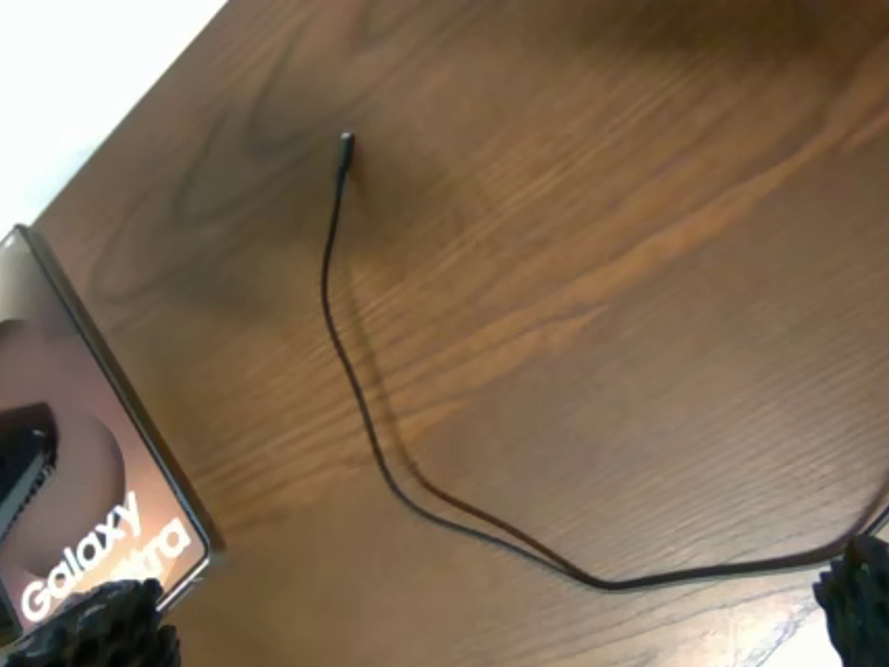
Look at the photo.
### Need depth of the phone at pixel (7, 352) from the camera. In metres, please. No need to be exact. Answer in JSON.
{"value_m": 0.25}

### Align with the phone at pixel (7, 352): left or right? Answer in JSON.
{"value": "left"}

